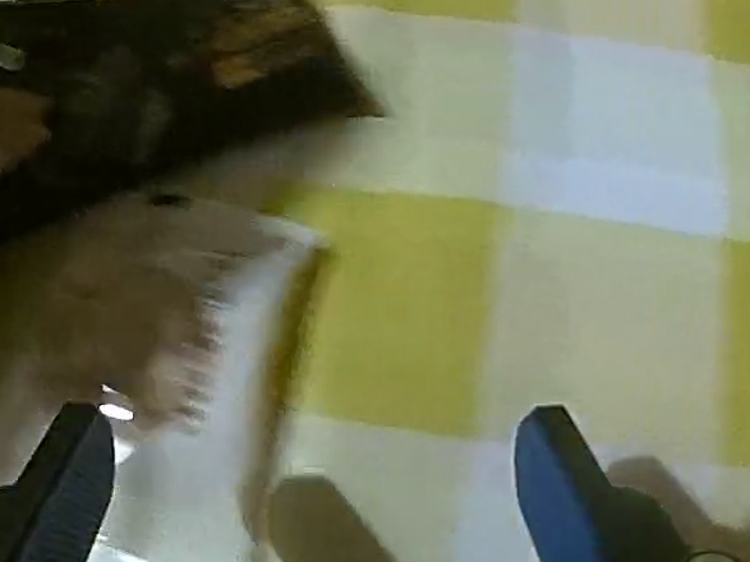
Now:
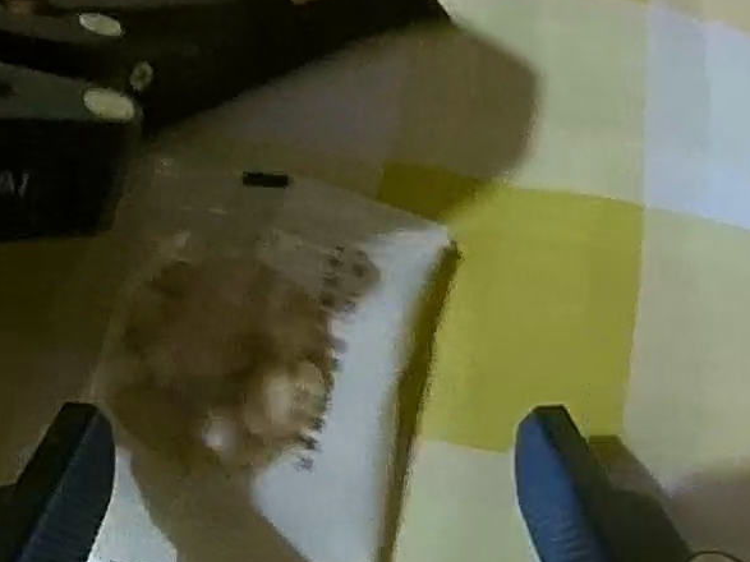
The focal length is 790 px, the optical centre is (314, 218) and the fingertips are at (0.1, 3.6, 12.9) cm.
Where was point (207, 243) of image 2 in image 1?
[118, 254]
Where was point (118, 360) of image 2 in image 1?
[47, 355]
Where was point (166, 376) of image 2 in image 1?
[85, 365]
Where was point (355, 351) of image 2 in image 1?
[234, 336]
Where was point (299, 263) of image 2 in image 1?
[190, 266]
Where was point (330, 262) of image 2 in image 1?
[214, 264]
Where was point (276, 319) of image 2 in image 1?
[169, 313]
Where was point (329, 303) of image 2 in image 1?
[213, 297]
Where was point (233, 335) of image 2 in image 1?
[135, 327]
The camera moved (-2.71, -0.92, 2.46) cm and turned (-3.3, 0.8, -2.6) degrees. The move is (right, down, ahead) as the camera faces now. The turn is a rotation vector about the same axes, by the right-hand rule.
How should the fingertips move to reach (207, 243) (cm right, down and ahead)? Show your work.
In image 1: (118, 254)
Lens distortion: small
Corrected for the turn = (118, 254) rotated by (3.3, -0.8, 2.6) degrees = (106, 199)
Disparity in x = 106 - 207 = -101 px
Pixels from centre = 106 - 314 = -208 px
Depth = (focal length * move right - pixels from centre * move ahead) / disparity = (790 * (-2.71) - (-208) * 2.46) / (-101) = (-2140.9 - (-511.68)) / (-101) = -1629.22 / (-101) = 16.1 cm
Right of the camera = (x - centre x) * depth / focal length = (207 - 314) * 16.1 / 790 = -2.2 cm
Down from the camera = (y - centre y) * depth / focal length = (243 - 218) * 16.1 / 790 = 0.5 cm
Offset = (right, down, depth) - fingertips = (-2.2, 0.5, 16.1) - (0.1, 3.6, 12.9) = (-2.3, -3.1, 3.2) cm
Is that point where the fingertips would close? no
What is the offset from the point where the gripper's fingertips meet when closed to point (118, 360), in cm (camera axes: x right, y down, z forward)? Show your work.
In image 1: (47, 355)
Lens distortion: too large to triangulate
Depth by eye ~ 14.0 cm
Right of the camera ~ -3.6 cm
Down from the camera ~ 2.6 cm
Offset = (right, down, depth) - fingertips = (-3.6, 2.6, 14.0) - (0.1, 3.6, 12.9) = (-3.7, -1.0, 1.1) cm
Is that point where the fingertips would close? maybe
